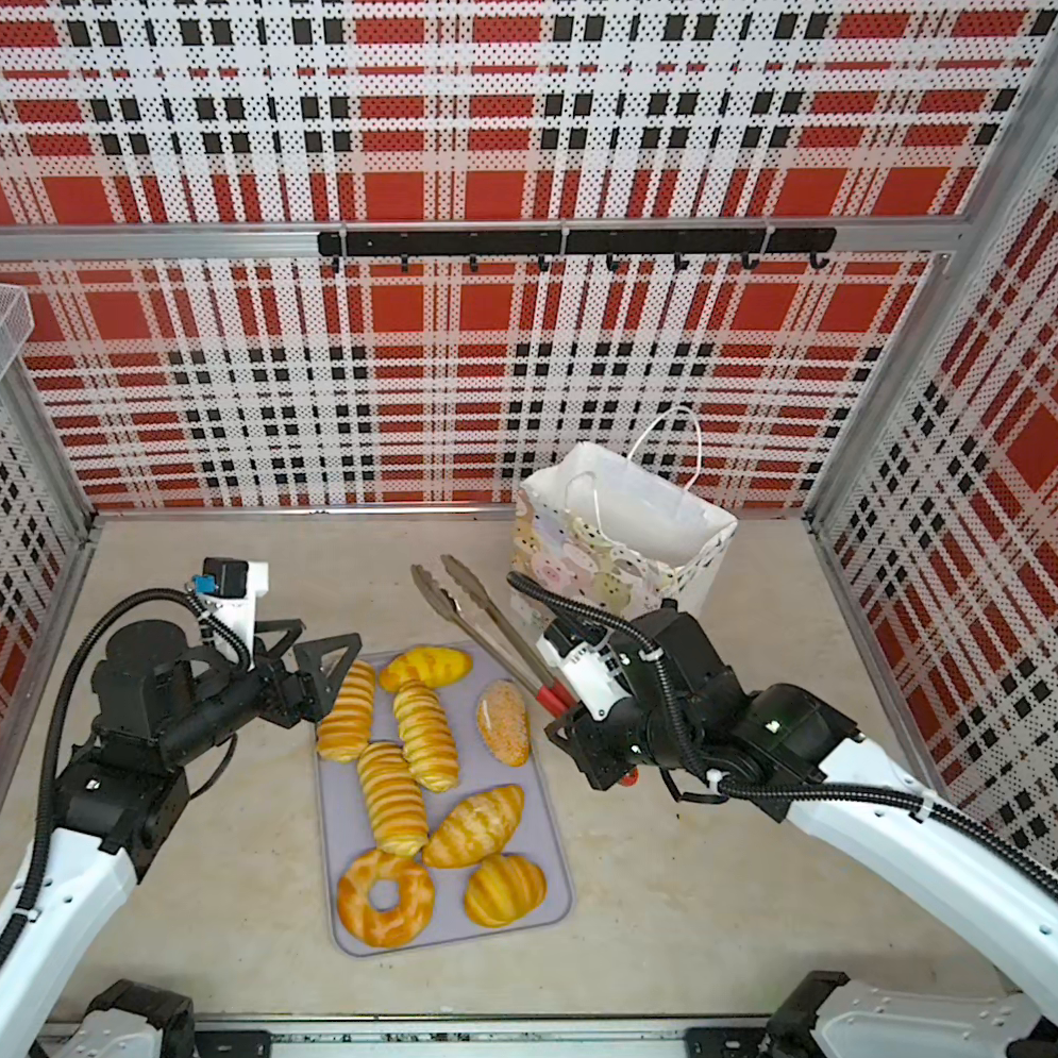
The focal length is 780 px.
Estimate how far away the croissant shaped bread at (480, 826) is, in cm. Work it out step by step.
Real span: about 12.7 cm
Endpoints: (441, 866), (520, 787)
Apparent span = sqrt((520 - 441)^2 + (866 - 787)^2) = 112 px
Distance = focal length * real span / apparent span = 780 * 12.7 / 112 = 88.4 cm
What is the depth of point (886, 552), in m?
1.11
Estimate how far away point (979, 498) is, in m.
0.93
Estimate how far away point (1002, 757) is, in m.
0.90
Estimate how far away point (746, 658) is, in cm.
105.3
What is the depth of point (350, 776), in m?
0.93
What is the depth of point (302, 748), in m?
0.97
